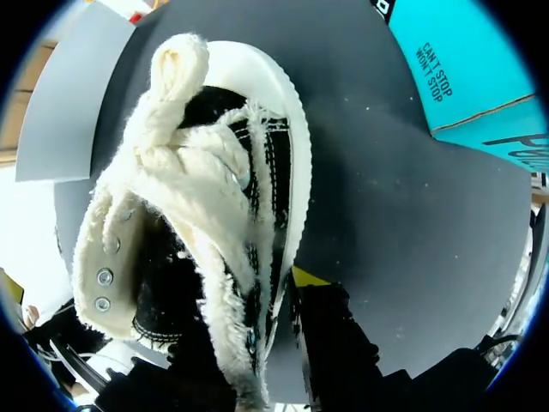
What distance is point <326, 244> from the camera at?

11.7 cm

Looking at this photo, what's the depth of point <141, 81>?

13.0 cm

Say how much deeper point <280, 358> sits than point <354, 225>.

2.2 cm

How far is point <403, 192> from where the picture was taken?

10.4 cm

